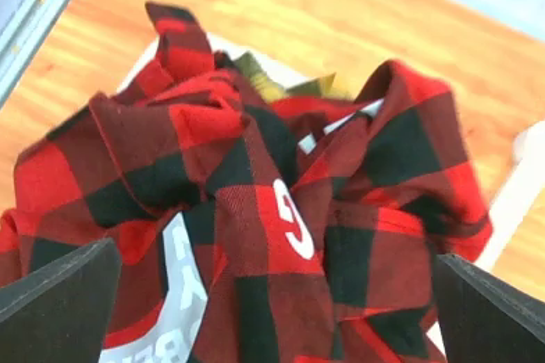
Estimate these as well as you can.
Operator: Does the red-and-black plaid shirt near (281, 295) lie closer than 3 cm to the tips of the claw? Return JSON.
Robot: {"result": false}
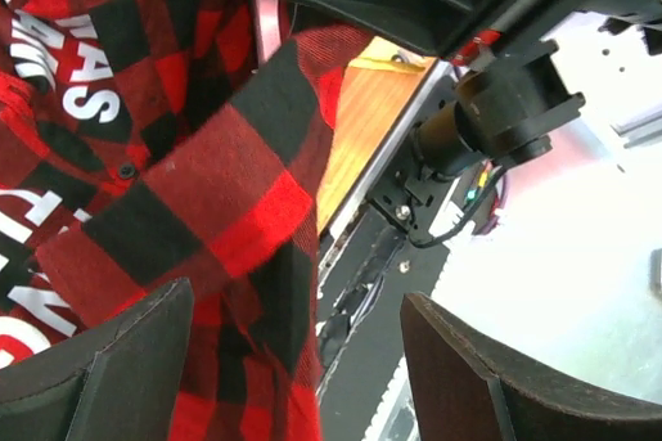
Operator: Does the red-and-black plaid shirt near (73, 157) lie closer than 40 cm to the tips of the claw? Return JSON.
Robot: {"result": true}
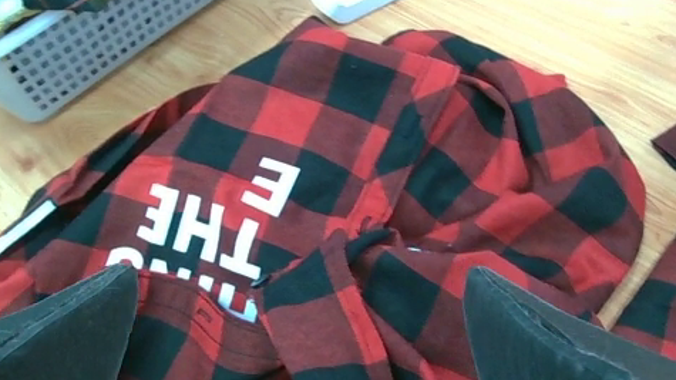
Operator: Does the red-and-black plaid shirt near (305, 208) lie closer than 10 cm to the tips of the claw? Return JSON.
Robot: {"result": false}
